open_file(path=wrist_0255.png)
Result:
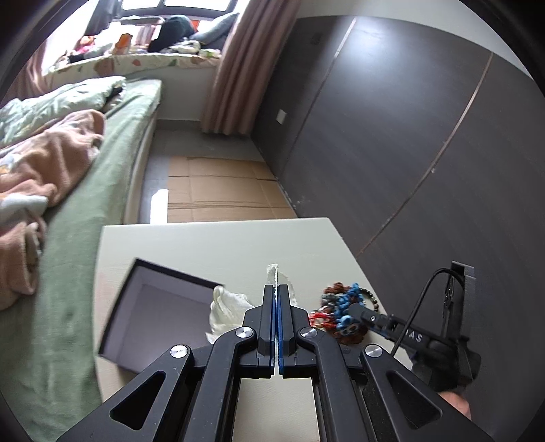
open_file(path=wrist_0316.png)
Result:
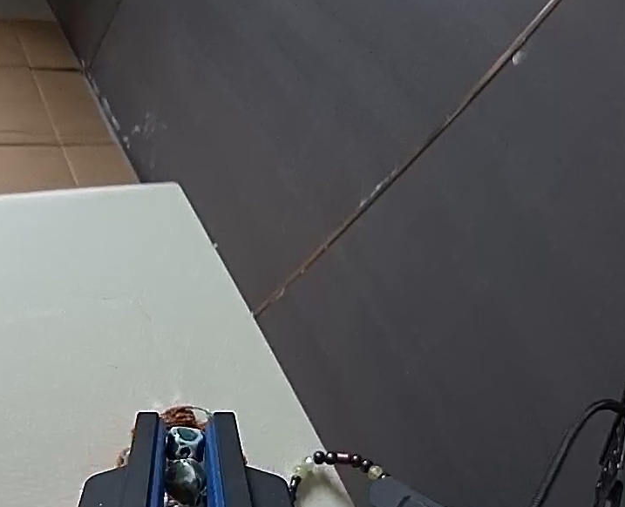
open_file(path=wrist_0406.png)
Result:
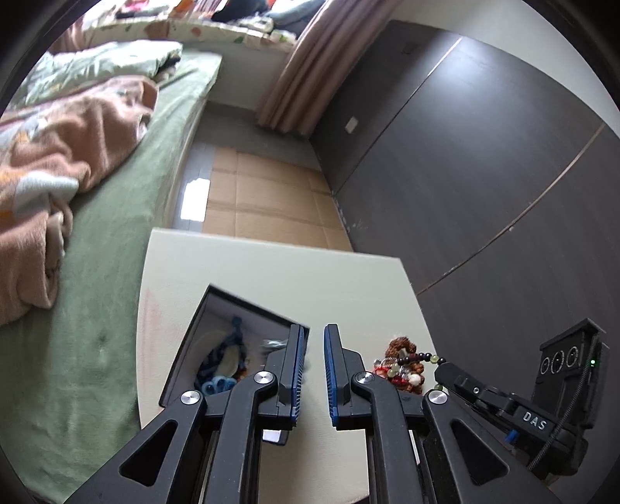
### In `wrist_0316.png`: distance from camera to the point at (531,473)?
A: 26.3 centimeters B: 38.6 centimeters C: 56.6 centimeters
C: 56.6 centimeters

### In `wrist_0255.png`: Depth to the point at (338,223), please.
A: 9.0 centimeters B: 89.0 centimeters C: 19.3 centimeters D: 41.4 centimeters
B: 89.0 centimeters

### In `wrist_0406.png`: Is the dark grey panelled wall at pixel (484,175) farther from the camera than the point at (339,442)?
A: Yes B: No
A: Yes

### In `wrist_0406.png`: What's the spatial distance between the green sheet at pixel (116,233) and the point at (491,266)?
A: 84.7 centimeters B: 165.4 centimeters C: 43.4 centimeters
A: 84.7 centimeters

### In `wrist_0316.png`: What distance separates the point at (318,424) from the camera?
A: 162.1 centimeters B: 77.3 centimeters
B: 77.3 centimeters

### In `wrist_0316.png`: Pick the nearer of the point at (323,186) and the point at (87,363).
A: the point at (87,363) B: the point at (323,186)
A: the point at (87,363)

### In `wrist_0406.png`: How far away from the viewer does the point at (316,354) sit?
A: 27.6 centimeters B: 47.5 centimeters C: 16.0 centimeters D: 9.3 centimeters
A: 27.6 centimeters

